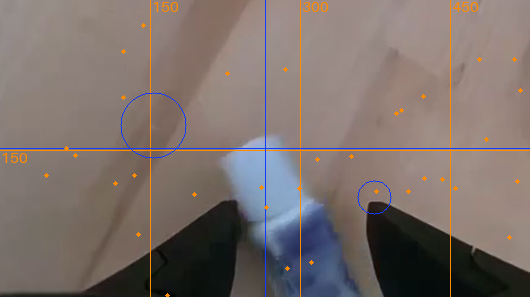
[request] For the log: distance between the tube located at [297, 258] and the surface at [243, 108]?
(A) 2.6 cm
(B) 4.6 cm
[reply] (B)
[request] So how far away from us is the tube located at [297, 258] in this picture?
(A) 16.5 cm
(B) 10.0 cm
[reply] (B)
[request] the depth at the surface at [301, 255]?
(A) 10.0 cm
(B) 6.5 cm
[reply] (A)
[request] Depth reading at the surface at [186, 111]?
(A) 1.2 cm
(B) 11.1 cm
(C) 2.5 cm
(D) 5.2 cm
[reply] (B)
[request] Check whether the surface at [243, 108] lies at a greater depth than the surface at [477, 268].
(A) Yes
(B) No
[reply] (A)
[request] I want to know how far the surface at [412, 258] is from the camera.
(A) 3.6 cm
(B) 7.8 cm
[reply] (B)
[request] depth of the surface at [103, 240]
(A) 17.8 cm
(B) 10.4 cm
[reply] (B)
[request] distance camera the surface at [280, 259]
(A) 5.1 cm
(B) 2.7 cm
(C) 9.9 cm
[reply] (C)
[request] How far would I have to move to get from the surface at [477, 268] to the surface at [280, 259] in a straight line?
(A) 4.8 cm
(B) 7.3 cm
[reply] (A)
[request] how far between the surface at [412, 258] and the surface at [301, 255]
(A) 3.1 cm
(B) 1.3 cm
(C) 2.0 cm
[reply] (A)
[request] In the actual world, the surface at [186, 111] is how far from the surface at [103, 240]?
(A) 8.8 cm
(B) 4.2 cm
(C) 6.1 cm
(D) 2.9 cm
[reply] (B)
